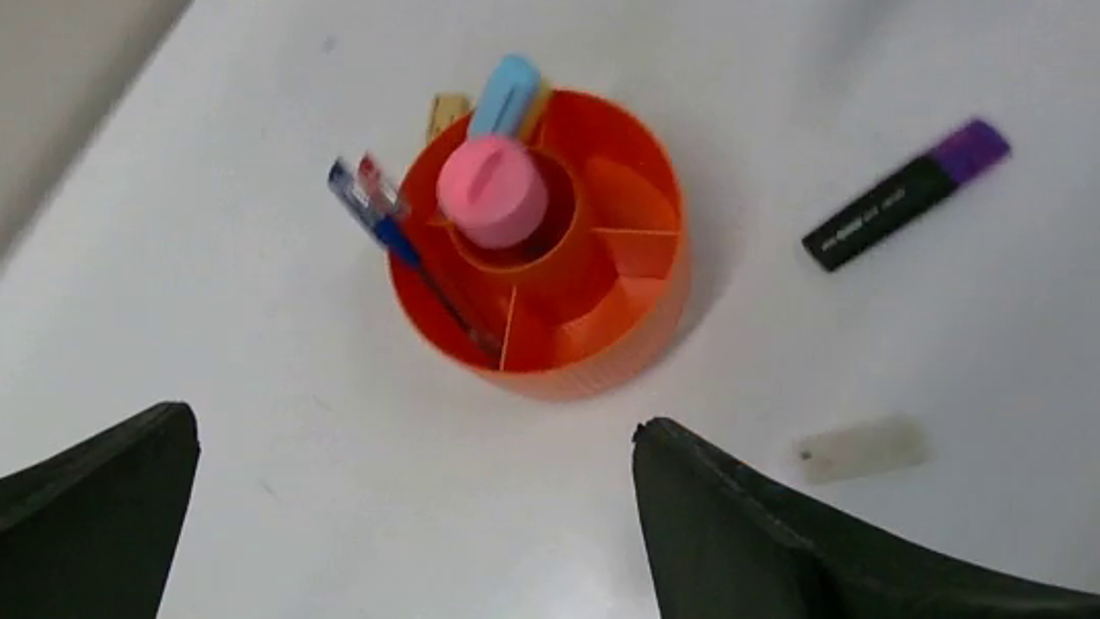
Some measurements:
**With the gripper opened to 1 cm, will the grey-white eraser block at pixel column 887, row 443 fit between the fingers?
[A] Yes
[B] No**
B

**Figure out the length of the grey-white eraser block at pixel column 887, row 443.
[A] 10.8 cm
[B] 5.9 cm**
B

